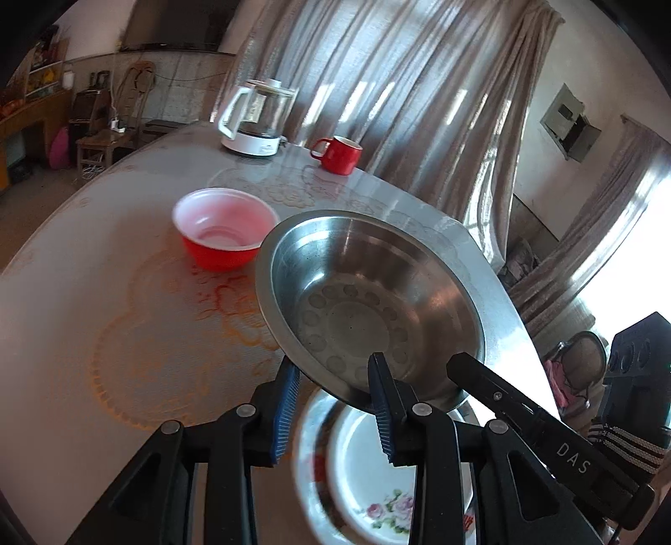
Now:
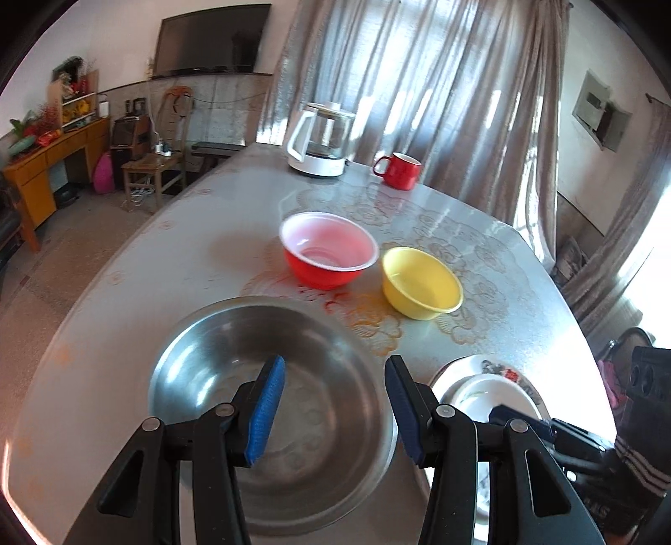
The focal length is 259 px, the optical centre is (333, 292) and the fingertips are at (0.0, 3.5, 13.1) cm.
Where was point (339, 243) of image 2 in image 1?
[243, 222]
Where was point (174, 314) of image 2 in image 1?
[64, 297]
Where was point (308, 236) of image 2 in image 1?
[210, 214]
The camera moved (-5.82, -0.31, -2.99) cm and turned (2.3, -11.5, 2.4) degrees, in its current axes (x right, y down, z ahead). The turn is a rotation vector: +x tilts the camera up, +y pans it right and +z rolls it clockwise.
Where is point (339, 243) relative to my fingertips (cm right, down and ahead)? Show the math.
Match in image 1: (243, 222)
Lens distortion: too large to triangulate
Depth ~ 33.5 cm
Right of the camera ~ 0.8 cm
Down from the camera ~ -6.5 cm
Offset = (right, down, depth) - fingertips = (0.8, -6.5, 33.5) - (0.0, 3.5, 13.1) = (0.8, -10.0, 20.4) cm
Between the fingers? no
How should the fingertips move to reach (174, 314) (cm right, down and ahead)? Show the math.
Match in image 1: (64, 297)
Lens distortion: too large to triangulate
Depth ~ 22.7 cm
Right of the camera ~ -16.2 cm
Down from the camera ~ 2.2 cm
Offset = (right, down, depth) - fingertips = (-16.2, 2.2, 22.7) - (0.0, 3.5, 13.1) = (-16.2, -1.3, 9.6) cm
Between the fingers? no
